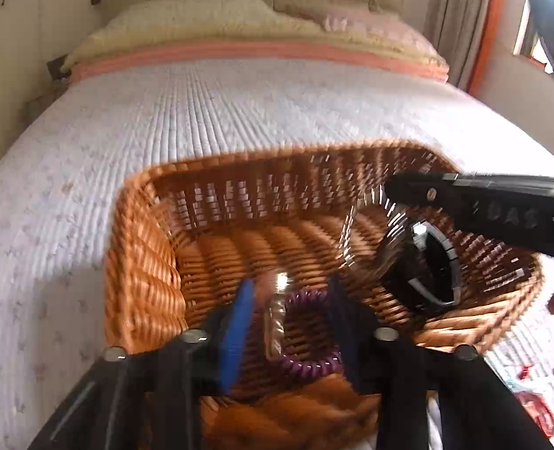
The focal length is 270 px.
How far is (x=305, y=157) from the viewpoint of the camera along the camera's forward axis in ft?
0.68

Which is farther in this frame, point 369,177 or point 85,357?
point 369,177

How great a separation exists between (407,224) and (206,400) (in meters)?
0.16

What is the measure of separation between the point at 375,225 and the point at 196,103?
38.6 centimetres

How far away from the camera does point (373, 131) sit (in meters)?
0.41

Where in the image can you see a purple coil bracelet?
[315,366]

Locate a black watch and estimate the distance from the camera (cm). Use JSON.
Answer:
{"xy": [429, 274], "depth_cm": 15.2}

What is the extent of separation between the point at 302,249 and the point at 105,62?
0.95 metres

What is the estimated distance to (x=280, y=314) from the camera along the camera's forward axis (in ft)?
0.47

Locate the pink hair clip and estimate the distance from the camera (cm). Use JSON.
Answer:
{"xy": [274, 314], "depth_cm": 14.0}

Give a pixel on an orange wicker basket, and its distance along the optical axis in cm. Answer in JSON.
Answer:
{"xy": [142, 269], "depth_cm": 13.2}

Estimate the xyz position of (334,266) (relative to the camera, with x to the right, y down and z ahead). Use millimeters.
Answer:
(40, 29, 185)

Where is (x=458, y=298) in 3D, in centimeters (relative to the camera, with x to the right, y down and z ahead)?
(12.2, 5.1, 15.0)

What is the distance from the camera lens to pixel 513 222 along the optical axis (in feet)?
0.19

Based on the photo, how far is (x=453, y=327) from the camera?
0.12m

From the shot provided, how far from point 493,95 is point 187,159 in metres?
2.04

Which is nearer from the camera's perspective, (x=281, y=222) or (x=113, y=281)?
(x=113, y=281)

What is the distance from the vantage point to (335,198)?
0.763 feet

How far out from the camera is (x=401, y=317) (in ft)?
0.53

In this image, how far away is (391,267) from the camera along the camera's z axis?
158 mm

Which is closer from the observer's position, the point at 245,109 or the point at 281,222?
the point at 281,222
